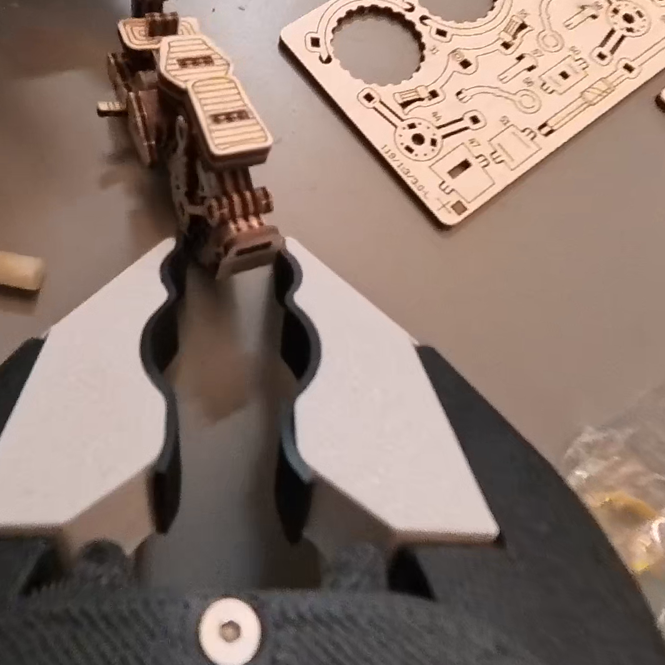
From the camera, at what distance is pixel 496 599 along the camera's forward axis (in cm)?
6.5

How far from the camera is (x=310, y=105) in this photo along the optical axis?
6.61 inches

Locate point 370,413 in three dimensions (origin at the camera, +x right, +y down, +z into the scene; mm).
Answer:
(4, 12, 84)

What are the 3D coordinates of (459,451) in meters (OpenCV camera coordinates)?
(0.016, 0.017, 0.080)

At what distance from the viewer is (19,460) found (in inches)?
2.57

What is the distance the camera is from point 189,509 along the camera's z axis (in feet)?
0.448

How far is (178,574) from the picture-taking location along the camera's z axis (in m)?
0.133

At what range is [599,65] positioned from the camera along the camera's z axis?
0.195 meters

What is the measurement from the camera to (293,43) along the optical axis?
0.547 feet

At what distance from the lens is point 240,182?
114 mm

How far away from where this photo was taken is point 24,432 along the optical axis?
0.069 metres
